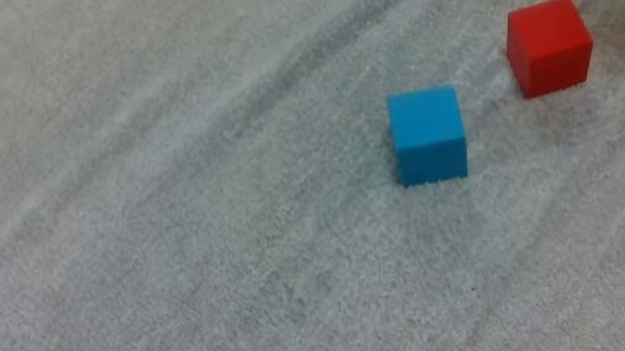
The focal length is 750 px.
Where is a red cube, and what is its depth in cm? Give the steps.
Location: (550, 43)
Endpoints: (536, 4), (561, 88)
Span in the image = √((561 - 536)² + (88 - 4)²) = 88 px
Actual span ≈ 4.8 cm
Depth = focal length × actual span / span in the image = 750 × 4.8 / 88 = 40.9 cm
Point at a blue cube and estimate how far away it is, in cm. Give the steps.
Location: (429, 135)
Endpoints: (421, 90), (435, 182)
Span in the image = √((435 - 421)² + (182 - 90)²) = 93 px
Actual span ≈ 5.0 cm
Depth = focal length × actual span / span in the image = 750 × 5.0 / 93 = 40.3 cm
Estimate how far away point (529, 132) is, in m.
0.42
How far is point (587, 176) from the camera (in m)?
0.40
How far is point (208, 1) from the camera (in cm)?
49.2
